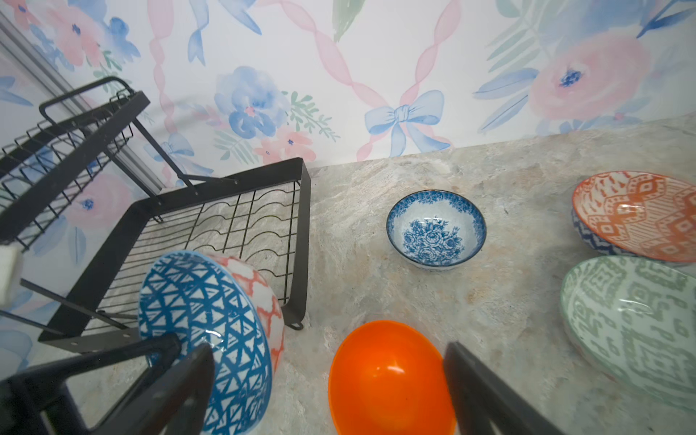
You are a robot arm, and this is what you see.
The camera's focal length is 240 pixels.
The left-right offset of the plain orange bowl seen at (388, 379) with respect to the end effector is 66 millimetres right.
Distance from the claw tips to the blue bowl seen at (203, 319) is estimated at 148 millimetres.
To be level with the plain orange bowl seen at (388, 379), the gripper must still advance 98 millimetres.
